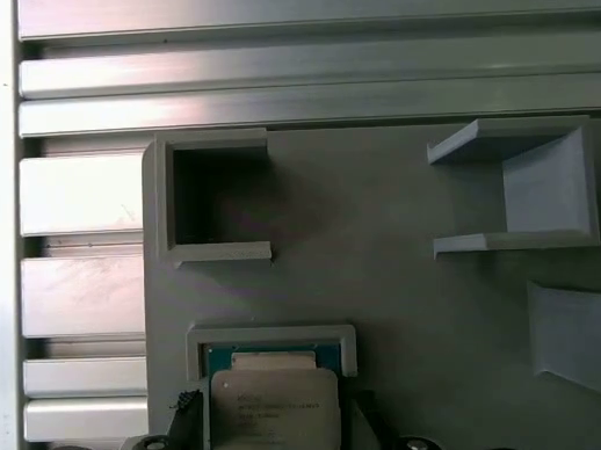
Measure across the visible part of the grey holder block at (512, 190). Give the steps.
Real span ≈ 3.8 cm
Edges: (509, 120), (516, 249)
Span in pixels = √((516 − 509)² + (249 − 120)²) = 129 px
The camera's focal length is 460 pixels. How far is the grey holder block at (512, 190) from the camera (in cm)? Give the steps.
Distance = focal length × real span ÷ span in pixels = 460 × 3.8 ÷ 129 = 13.6 cm
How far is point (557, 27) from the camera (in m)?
0.180
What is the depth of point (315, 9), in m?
0.182
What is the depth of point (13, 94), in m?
0.185
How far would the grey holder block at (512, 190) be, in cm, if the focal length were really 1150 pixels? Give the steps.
Distance = focal length × real span ÷ span in pixels = 1150 × 3.8 ÷ 129 = 33.9 cm
